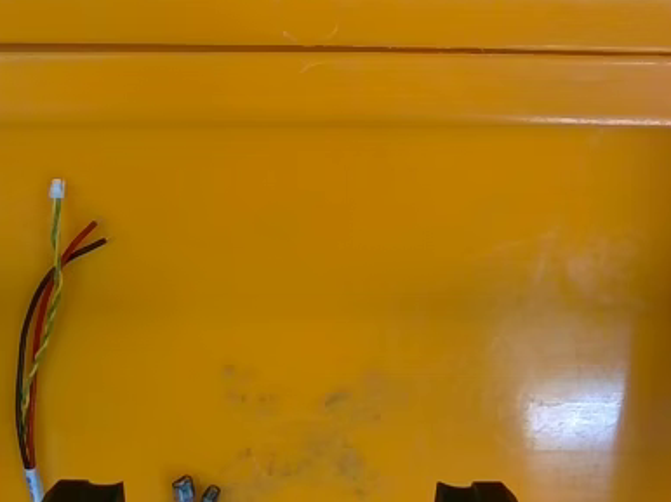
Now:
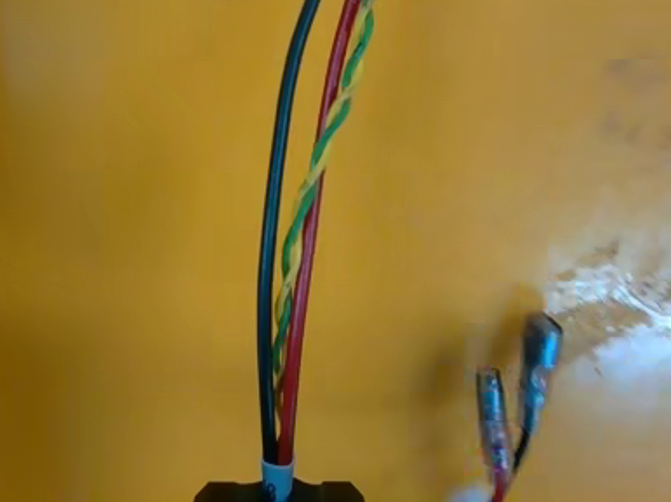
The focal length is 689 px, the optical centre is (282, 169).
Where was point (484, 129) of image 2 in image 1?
[169, 399]
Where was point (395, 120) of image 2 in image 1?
[125, 395]
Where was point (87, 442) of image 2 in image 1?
out of view
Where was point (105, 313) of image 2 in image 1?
out of view
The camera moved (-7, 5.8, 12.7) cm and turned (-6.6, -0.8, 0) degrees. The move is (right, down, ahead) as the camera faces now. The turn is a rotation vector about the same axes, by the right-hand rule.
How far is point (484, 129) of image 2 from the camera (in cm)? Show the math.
Same point in image 1: (169, 399)
Lens distortion: small
With the camera's turn undone = (169, 399) rotated by (6.6, 0.8, 0) degrees = (182, 313)
Shift in x = 182 − 484 = -302 px
Pixels from centre = 182 − 282 = -100 px
Depth = (focal length × move right − pixels from centre × move ahead) / shift = (689 × (-7) − (-100) × 12.7) / (-302) = (-4823 − (-1270)) / (-302) = -3553 / (-302) = 11.8 cm
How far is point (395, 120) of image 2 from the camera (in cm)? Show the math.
Same point in image 1: (125, 395)
Lens distortion: small
With the camera's turn undone = (125, 395) rotated by (6.6, 0.8, 0) degrees = (140, 309)
Shift in x = 140 − 395 = -255 px
Pixels from centre = 140 − 282 = -142 px
Depth = (focal length × move right − pixels from centre × move ahead) / shift = (689 × (-7) − (-142) × 12.7) / (-255) = (-4823 − (-1803.4)) / (-255) = -3019.6 / (-255) = 11.8 cm
